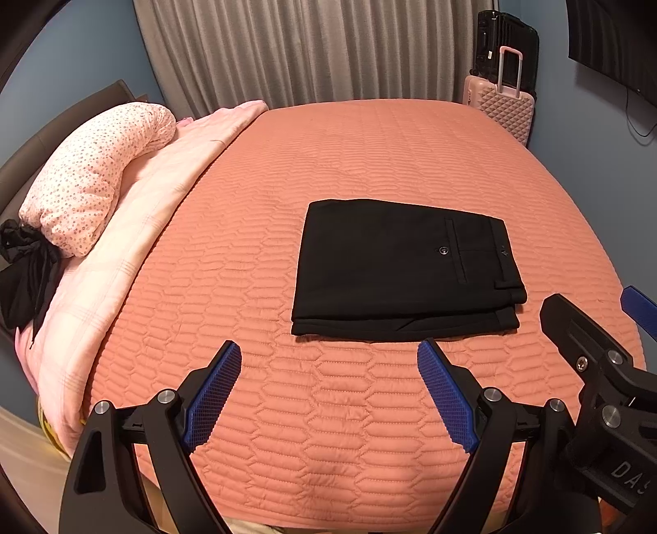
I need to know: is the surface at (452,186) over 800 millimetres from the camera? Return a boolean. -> False
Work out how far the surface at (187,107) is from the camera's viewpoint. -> Depth: 143.8 centimetres.
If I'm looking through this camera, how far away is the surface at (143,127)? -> The camera is 69.6 centimetres from the surface at (143,127).
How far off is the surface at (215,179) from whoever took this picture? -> Depth: 66.9 centimetres.
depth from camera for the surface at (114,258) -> 46.0 centimetres or so.
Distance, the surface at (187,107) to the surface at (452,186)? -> About 206.5 centimetres.
